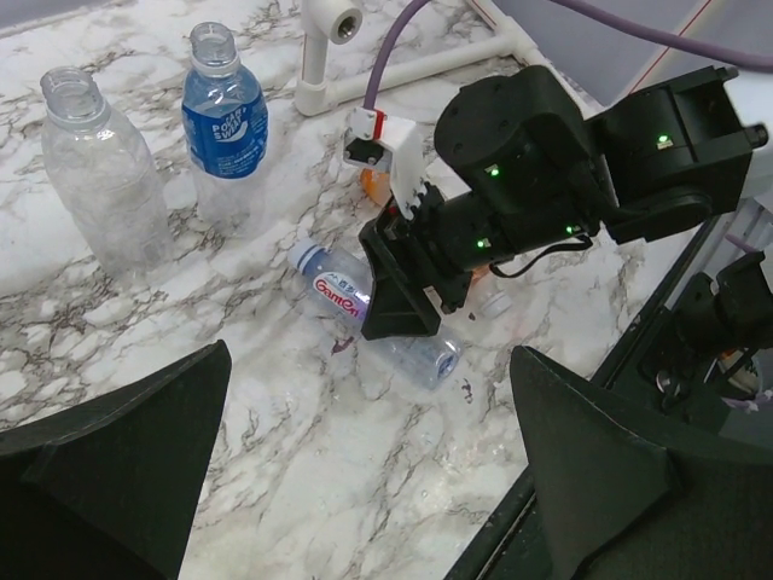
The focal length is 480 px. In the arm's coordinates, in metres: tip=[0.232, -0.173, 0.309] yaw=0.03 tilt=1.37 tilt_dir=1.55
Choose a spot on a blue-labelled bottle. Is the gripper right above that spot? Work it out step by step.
Blue-labelled bottle: at (224, 103)
Spot straight below the gripper: (293, 474)
Gap right in the picture ≈ -0.085 m
Gap up in the picture ≈ 0.226 m
Picture right, in the arm's axes = (cos(yaw), sin(yaw)) = (cos(0.03), sin(0.03)) = (1.000, 0.030)
Picture up, in the arm's axes = (-sin(yaw), cos(yaw)) = (-0.030, 1.000)
Move = gap right × picture right + gap up × picture up = -0.085 × (1.000, 0.030) + 0.226 × (-0.030, 1.000) = (-0.092, 0.223) m
Target = tip + move = (0.232, -0.173) + (-0.092, 0.223) = (0.140, 0.050) m
Distance to move = √((-0.092)² + 0.223²) = 0.241 m
Lined up (within 0.02 m)? 0.241 ≥ 0.02, so no
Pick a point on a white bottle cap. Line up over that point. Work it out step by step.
White bottle cap: at (304, 248)
Spot straight below the gripper: (293, 474)
Gap right in the picture ≈ -0.011 m (measured in the arm's xy plane; from this camera angle, the point appears right of the landing spot)
Gap up in the picture ≈ 0.207 m
Picture right, in the arm's axes = (cos(yaw), sin(yaw)) = (cos(0.03), sin(0.03)) = (1.000, 0.030)
Picture up, in the arm's axes = (-sin(yaw), cos(yaw)) = (-0.030, 1.000)
Move = gap right × picture right + gap up × picture up = -0.011 × (1.000, 0.030) + 0.207 × (-0.030, 1.000) = (-0.017, 0.207) m
Target = tip + move = (0.232, -0.173) + (-0.017, 0.207) = (0.215, 0.034) m
Distance to move = √((-0.017)² + 0.207²) = 0.208 m
Lined up to begin with (within 0.02 m)? 0.208 ≥ 0.02, so no
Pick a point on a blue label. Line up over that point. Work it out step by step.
Blue label: at (226, 144)
Spot straight below the gripper: (293, 474)
Gap right in the picture ≈ -0.083 m
Gap up in the picture ≈ 0.214 m
Picture right, in the arm's axes = (cos(yaw), sin(yaw)) = (cos(0.03), sin(0.03)) = (1.000, 0.030)
Picture up, in the arm's axes = (-sin(yaw), cos(yaw)) = (-0.030, 1.000)
Move = gap right × picture right + gap up × picture up = -0.083 × (1.000, 0.030) + 0.214 × (-0.030, 1.000) = (-0.089, 0.212) m
Target = tip + move = (0.232, -0.173) + (-0.089, 0.212) = (0.143, 0.039) m
Distance to move = √((-0.089)² + 0.212²) = 0.230 m
Lined up to begin with (within 0.02 m)? 0.230 ≥ 0.02, so no
